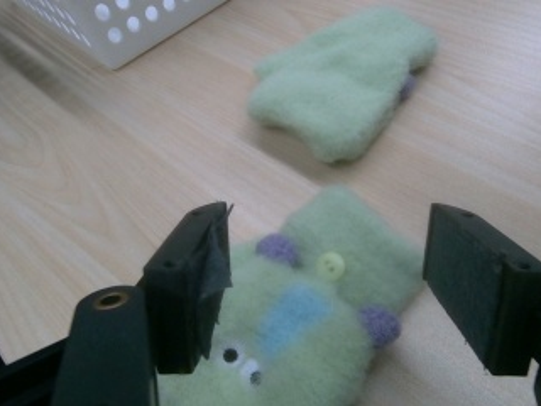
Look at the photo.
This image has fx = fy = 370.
**Question:** Looking at this photo, is the spot at pixel 519,310 farther from the camera than the spot at pixel 474,21? (Y/N)
**Answer:** N

**Question:** Looking at this photo, is the spot at pixel 330,31 farther from the camera than the spot at pixel 235,224? (Y/N)
**Answer:** Y

**Question:** Looking at this photo, is the spot at pixel 232,225 farther from the camera than the spot at pixel 247,127? (Y/N)
**Answer:** N

**Question:** Camera distance of the spot at pixel 222,186? Tell me briefly.
**Answer:** Roughly 18.7 centimeters.

**Question:** Tell me how far it is between the spot at pixel 330,31 and the spot at pixel 519,310. Tell me briefly.
**Answer:** It's about 19.3 centimeters.

**Question:** For the log: distance between the spot at pixel 474,21 and the spot at pixel 222,186? Tell me briefly.
**Answer:** Around 19.7 centimeters, point to point.

**Question:** How far is the spot at pixel 247,127 from the spot at pixel 232,225? Tell me briefly.
**Answer:** Roughly 6.4 centimeters in a straight line.

